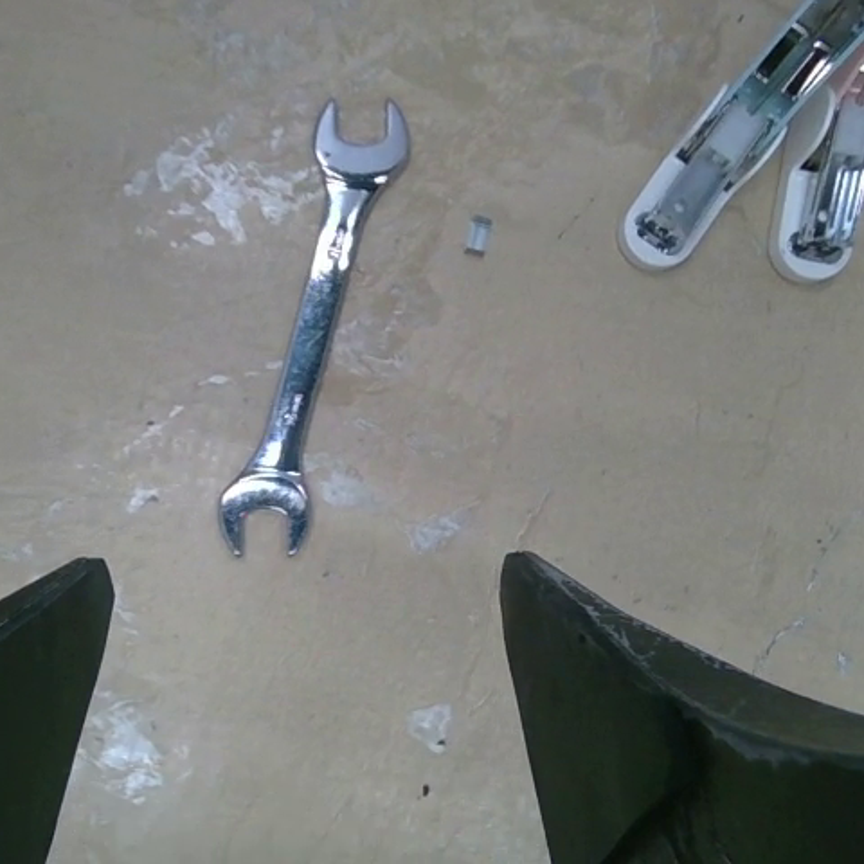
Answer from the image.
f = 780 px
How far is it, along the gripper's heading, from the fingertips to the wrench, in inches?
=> 7.2 inches
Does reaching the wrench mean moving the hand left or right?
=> right
